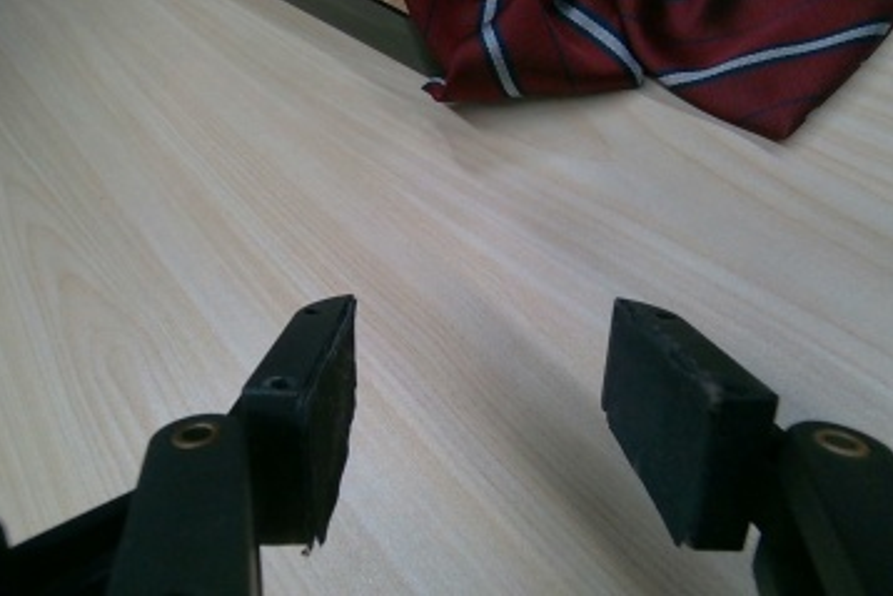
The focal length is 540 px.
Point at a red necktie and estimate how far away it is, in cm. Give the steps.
Location: (754, 56)
Edge pixels: (442, 68), (854, 68)
Size in pixels = 854 - 442 = 412 px
True size ≈ 11.9 cm
Depth = focal length · true size / size in pixels = 540 · 11.9 / 412 = 15.6 cm
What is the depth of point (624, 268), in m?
0.16
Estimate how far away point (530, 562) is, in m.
0.14
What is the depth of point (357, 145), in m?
0.21
